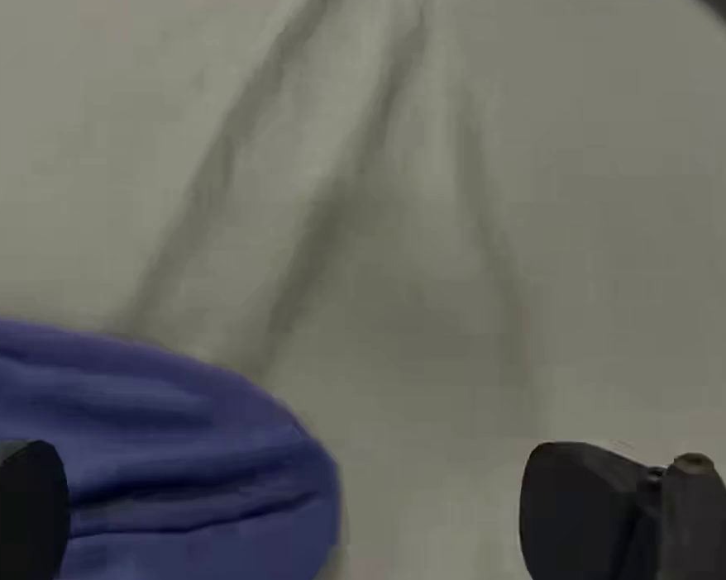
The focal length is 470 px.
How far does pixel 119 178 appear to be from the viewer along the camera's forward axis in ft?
0.65

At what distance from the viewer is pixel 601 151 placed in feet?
0.82

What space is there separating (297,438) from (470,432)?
6.0 cm

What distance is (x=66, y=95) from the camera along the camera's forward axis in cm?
22.4

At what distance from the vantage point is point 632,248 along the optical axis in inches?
8.47

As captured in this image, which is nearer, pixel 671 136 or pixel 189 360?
pixel 189 360

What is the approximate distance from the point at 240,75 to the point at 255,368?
6.90 inches

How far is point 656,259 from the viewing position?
0.21 meters

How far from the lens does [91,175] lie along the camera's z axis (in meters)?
0.20

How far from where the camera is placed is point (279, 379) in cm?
16.3

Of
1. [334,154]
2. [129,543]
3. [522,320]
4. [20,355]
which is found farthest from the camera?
[334,154]

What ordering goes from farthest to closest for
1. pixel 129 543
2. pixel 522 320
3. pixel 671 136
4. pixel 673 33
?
pixel 673 33
pixel 671 136
pixel 522 320
pixel 129 543

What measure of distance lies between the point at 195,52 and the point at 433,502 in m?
0.27

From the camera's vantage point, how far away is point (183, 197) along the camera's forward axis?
19.6cm

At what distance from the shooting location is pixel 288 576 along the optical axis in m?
0.13

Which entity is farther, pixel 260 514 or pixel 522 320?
pixel 522 320

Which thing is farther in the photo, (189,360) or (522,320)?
(522,320)

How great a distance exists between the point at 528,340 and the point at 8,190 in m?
0.25

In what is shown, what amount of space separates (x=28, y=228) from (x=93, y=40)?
16.9 cm

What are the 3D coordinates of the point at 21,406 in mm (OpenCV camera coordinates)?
(-123, 48, 140)

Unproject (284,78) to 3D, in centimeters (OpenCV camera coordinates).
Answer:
(-4.3, -12.0, 24.6)

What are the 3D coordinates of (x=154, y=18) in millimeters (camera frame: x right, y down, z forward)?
(-145, -192, 272)

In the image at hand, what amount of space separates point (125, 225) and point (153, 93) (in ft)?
0.32
